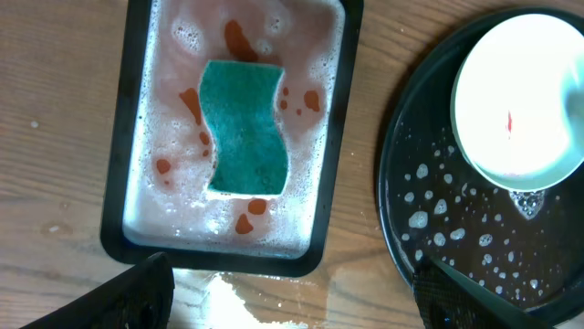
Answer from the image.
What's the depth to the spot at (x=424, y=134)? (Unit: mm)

307 mm

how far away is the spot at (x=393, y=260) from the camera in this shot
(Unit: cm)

30.7 cm

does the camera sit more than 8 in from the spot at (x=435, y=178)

yes

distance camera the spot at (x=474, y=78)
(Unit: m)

0.305 m

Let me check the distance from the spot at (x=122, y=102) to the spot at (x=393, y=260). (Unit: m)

0.293 m

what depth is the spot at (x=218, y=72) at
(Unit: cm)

25.8 cm

